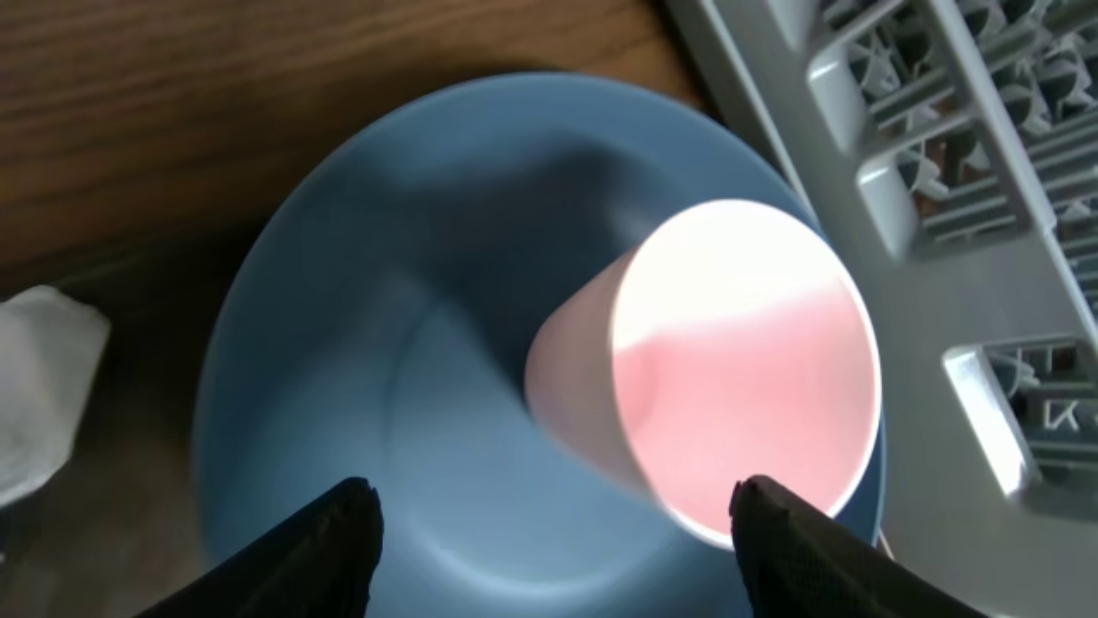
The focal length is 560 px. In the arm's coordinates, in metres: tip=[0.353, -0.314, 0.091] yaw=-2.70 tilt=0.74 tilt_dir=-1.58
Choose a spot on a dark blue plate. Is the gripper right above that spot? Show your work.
Dark blue plate: pixel (477, 203)
Where the gripper would land: (440, 466)
Offset right in the picture: about 0.004 m
Offset up in the picture: about 0.084 m
Picture right, in the arm's axes = (cos(yaw), sin(yaw)) = (cos(-2.70), sin(-2.70)) = (-0.904, -0.427)
Picture up, in the arm's axes = (-sin(yaw), cos(yaw)) = (0.427, -0.904)
Move = offset right * picture right + offset up * picture up = 0.004 * (-0.904, -0.427) + 0.084 * (0.427, -0.904) = (0.032, -0.078) m
New position = tip + move = (0.353, -0.314) + (0.032, -0.078) = (0.385, -0.392) m
Distance to move = sqrt(0.032^2 + (-0.078)^2) = 0.084 m
Lined up (within 0.02 m)? 0.084 >= 0.02, so no
